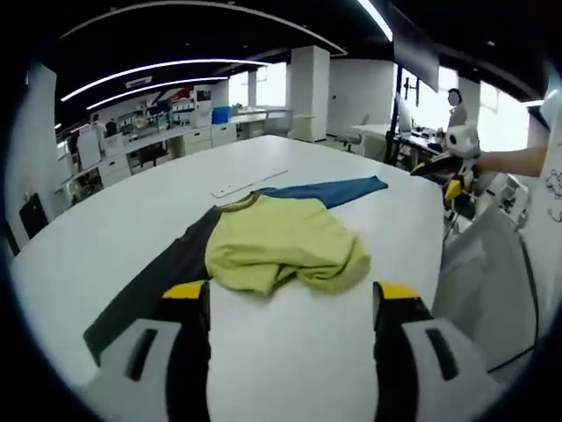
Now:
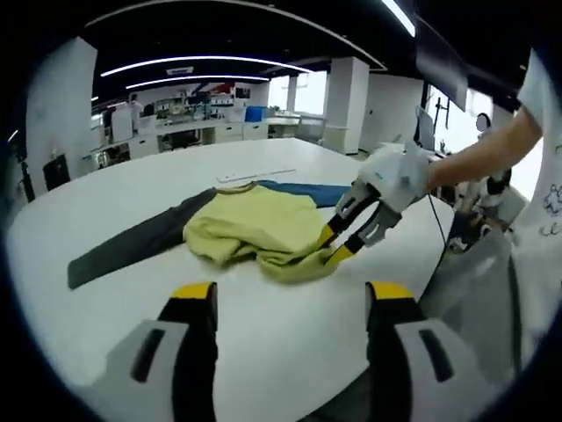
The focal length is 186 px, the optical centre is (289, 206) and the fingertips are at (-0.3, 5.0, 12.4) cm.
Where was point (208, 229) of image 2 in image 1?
[232, 258]
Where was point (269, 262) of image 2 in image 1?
[314, 278]
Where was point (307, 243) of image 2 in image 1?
[345, 251]
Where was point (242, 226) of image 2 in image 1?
[271, 248]
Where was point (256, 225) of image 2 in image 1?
[287, 243]
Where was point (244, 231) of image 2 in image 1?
[278, 253]
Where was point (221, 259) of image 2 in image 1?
[266, 289]
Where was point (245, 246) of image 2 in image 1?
[283, 268]
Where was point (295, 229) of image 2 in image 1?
[323, 237]
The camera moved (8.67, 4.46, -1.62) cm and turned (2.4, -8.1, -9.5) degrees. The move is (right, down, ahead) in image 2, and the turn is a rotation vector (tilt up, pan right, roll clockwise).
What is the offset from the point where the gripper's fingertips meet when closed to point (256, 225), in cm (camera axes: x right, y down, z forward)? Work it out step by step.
In image 1: (287, 243)
Lens distortion: small
With the camera's turn undone = (287, 243) rotated by (-2.4, 8.1, 9.5) degrees = (307, 253)
Shift in x = 307 - 256 = 51 px
Pixels from centre = 307 - 289 = 18 px
Depth = (focal length · move right - pixels from centre · move ahead) / shift = (186 · 8.67 - 18 · (-1.62)) / 51 = (1612.62 - (-29.16)) / 51 = 1641.78 / 51 = 32.2 cm
Right of the camera = (x - centre x) · depth / focal length = (256 - 289) · 32.2 / 186 = -5.7 cm
Down from the camera = (y - centre y) · depth / focal length = (225 - 206) · 32.2 / 186 = 3.3 cm
From the fingertips = (right, down, depth) - fingertips = (-5.7, 3.3, 32.2) - (-0.3, 5.0, 12.4) = (-5.4, -1.7, 19.8) cm
Between the fingers? no
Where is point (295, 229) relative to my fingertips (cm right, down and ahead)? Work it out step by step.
In image 1: (323, 237)
Lens distortion: small
With the camera's turn undone = (323, 237) rotated by (-2.4, 8.1, 9.5) degrees = (345, 254)
Shift in x = 345 - 295 = 50 px
Pixels from centre = 345 - 289 = 56 px
Depth = (focal length · move right - pixels from centre · move ahead) / shift = (186 · 8.67 - 56 · (-1.62)) / 50 = (1612.62 - (-90.72)) / 50 = 1703.34 / 50 = 34.1 cm
Right of the camera = (x - centre x) · depth / focal length = (295 - 289) · 34.1 / 186 = 1.1 cm
Down from the camera = (y - centre y) · depth / focal length = (229 - 206) · 34.1 / 186 = 4.2 cm
From the fingertips = (right, down, depth) - fingertips = (1.1, 4.2, 34.1) - (-0.3, 5.0, 12.4) = (1.4, -0.8, 21.7) cm
Between the fingers? no
